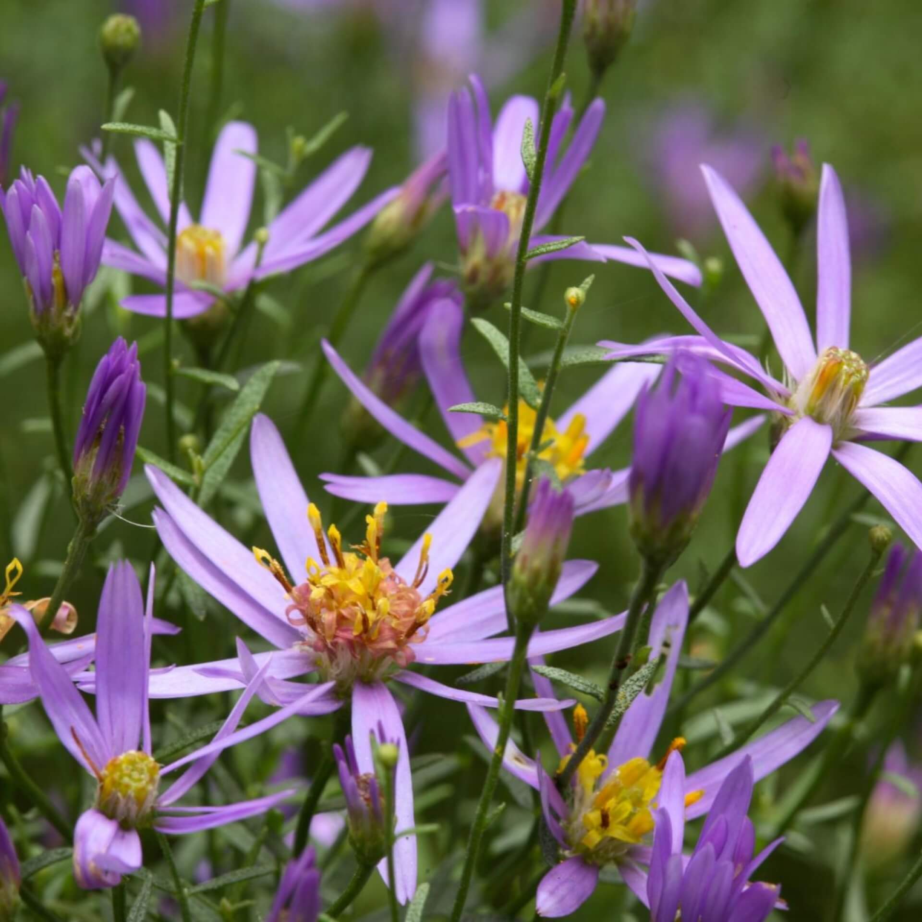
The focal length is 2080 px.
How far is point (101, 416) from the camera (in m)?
0.137
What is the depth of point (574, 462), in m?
0.169
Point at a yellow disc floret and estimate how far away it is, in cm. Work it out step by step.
Position in the image: (358, 602)
Endpoints: (307, 514), (405, 665)
Size in pixels = sqrt((405 - 307)^2 + (665 - 514)^2) = 180 px
True size ≈ 1.3 cm
Distance from the camera = focal length * true size / size in pixels = 2080 * 1.3 / 180 = 15.0 cm
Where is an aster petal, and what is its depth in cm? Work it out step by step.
Position in the image: (391, 724)
Endpoints: (369, 685), (411, 897)
Size in pixels = sqrt((411 - 369)^2 + (897 - 685)^2) = 216 px
True size ≈ 1.4 cm
Distance from the camera = focal length * true size / size in pixels = 2080 * 1.4 / 216 = 13.5 cm
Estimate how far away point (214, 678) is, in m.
0.133
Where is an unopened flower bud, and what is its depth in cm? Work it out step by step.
Position in the image: (674, 457)
Endpoints: (656, 563), (692, 356)
Size in pixels = sqrt((692 - 656)^2 + (563 - 356)^2) = 210 px
True size ≈ 1.2 cm
Distance from the camera = focal length * true size / size in pixels = 2080 * 1.2 / 210 = 11.9 cm
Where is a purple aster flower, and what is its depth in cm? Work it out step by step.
Position in the image: (345, 614)
Endpoints: (154, 522), (571, 703)
Size in pixels = sqrt((571 - 154)^2 + (703 - 522)^2) = 455 px
True size ≈ 3.1 cm
Distance from the camera = focal length * true size / size in pixels = 2080 * 3.1 / 455 = 14.2 cm
